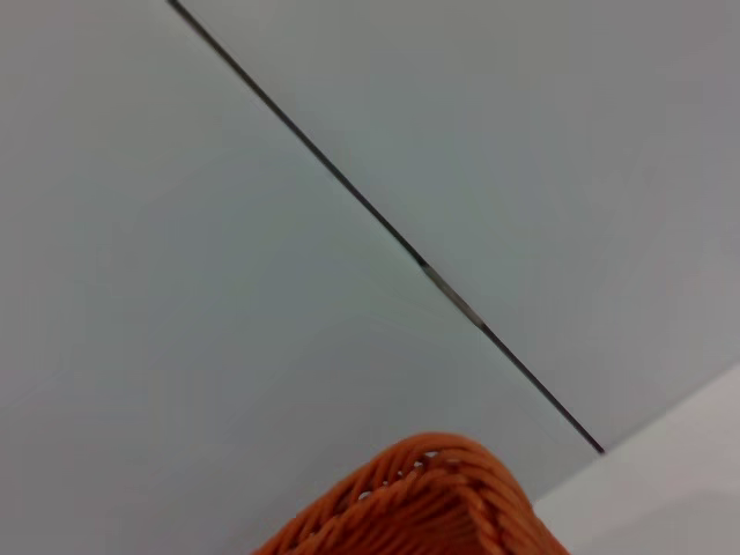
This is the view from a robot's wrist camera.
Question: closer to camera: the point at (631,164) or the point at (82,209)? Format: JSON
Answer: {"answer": "point at (82,209)"}

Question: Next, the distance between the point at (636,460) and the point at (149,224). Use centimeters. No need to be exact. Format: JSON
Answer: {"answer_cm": 36}

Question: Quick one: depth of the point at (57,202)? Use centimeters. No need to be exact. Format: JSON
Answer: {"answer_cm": 31}

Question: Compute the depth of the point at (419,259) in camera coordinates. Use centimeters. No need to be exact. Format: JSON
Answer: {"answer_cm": 37}

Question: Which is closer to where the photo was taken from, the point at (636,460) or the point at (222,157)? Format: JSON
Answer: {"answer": "point at (222,157)"}

